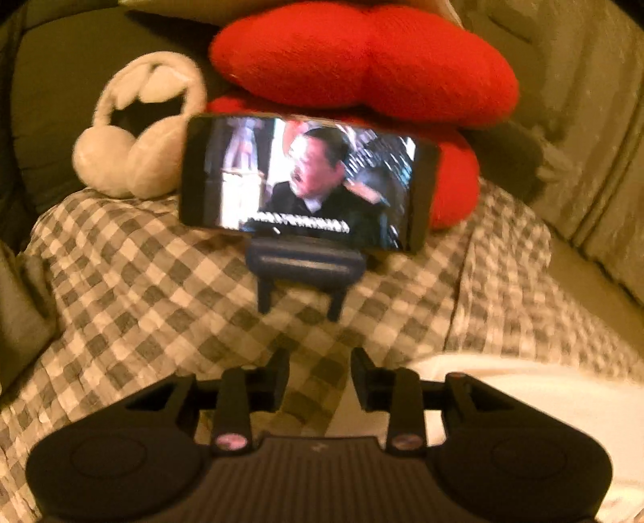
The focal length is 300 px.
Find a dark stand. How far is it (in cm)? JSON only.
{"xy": [306, 266], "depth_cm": 17.7}
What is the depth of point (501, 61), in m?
0.203
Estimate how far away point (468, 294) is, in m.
0.236
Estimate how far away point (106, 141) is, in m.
0.237
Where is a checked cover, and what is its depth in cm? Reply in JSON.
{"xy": [141, 289], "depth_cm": 20.9}
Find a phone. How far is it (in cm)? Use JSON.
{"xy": [306, 181], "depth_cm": 17.3}
